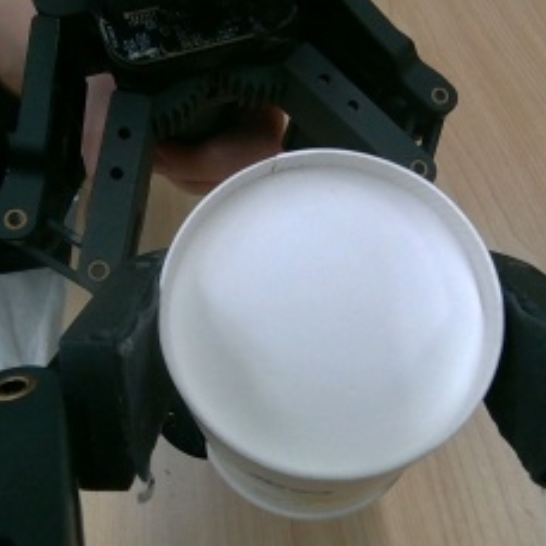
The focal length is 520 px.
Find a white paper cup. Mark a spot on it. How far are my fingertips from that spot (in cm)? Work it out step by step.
Where the fingertips would meet: pixel (318, 299), depth ≈ 11.2 cm
White paper cup: pixel (332, 306), depth ≈ 8.2 cm
Ahead = object depth - fingertip depth = 8.2 - 11.2 = -3.0 cm
Right of the fingertips ≈ 0.0 cm
Down from the fingertips ≈ -0.1 cm
Distance = sqrt(ahead^2 + right^2 + down^2) = sqrt((-3.0)^2 + 0.0^2 + (-0.1)^2) = 3.0 cm
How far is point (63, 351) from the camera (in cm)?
6.9
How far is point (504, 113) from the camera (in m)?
0.303
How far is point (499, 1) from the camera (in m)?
0.363
